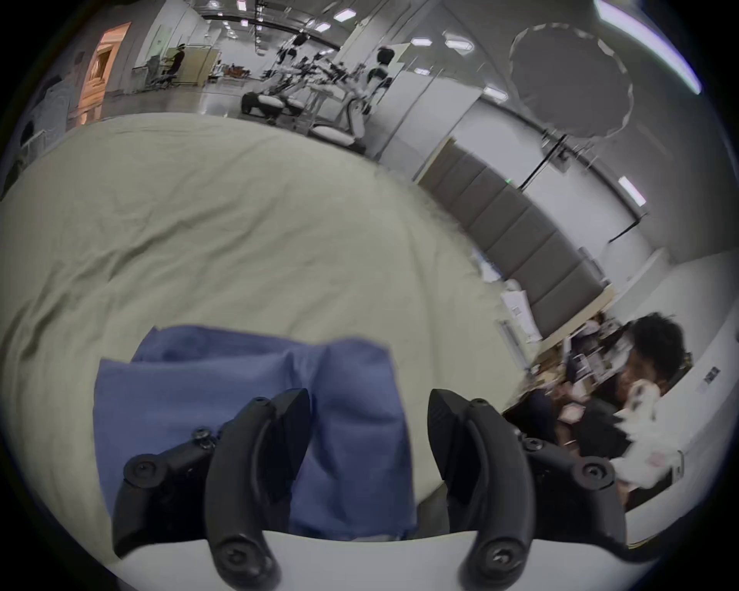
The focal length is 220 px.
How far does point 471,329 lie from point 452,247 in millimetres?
366

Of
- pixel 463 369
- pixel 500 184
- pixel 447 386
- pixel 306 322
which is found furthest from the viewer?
pixel 500 184

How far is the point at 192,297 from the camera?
165mm

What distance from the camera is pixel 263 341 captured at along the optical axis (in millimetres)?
183

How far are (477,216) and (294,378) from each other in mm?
1058

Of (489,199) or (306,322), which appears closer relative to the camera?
(306,322)

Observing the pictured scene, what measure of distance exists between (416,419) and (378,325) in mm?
126

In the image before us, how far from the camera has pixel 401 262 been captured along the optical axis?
424mm

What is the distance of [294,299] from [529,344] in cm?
72.0

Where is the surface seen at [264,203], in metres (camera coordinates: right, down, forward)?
(-0.172, -0.152, 0.311)

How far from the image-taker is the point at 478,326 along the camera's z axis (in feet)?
1.484

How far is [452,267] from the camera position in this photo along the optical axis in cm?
57.3

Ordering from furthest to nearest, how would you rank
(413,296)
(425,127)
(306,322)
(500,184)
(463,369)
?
(425,127)
(500,184)
(413,296)
(463,369)
(306,322)

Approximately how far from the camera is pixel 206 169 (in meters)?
0.289

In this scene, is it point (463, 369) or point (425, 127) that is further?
point (425, 127)

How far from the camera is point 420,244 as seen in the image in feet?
1.783

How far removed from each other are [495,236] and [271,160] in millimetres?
921

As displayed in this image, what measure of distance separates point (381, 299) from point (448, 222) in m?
0.774

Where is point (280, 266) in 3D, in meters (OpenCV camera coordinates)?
(-0.109, -0.037, 0.252)

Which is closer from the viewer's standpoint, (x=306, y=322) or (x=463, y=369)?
(x=306, y=322)

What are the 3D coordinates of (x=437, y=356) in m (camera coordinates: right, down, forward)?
(0.101, 0.089, 0.309)

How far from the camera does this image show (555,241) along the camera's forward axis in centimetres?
65.7

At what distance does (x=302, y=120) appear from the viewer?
332.2 cm
